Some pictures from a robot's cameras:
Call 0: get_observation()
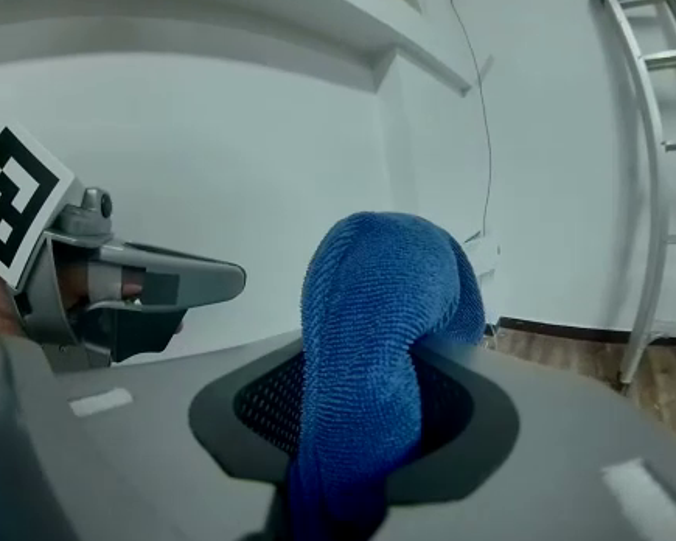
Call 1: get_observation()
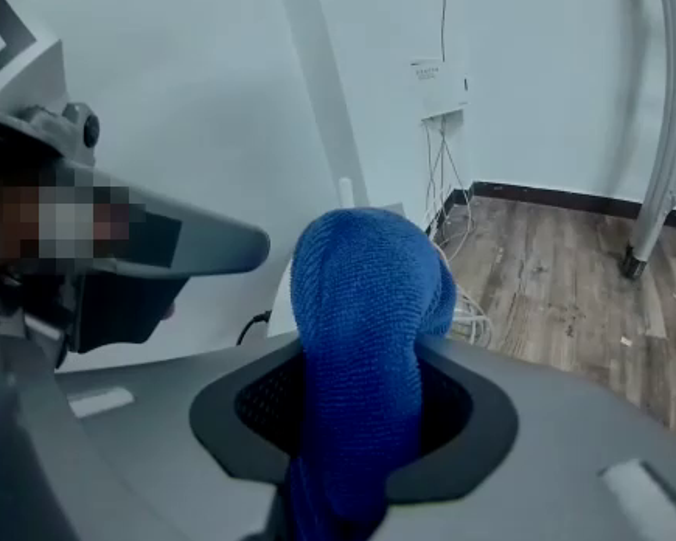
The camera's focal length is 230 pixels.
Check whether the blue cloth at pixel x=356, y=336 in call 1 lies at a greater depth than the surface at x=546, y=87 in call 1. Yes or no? No.
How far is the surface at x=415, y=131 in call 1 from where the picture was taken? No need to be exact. 25 in.
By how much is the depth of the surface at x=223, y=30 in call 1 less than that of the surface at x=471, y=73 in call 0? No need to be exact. 22 in.
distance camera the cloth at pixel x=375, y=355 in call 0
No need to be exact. 3 in.
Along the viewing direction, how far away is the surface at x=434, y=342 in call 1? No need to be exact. 3 in.
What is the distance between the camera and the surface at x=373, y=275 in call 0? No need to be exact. 3 in.
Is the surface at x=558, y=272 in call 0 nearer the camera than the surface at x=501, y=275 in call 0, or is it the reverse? The surface at x=558, y=272 in call 0.
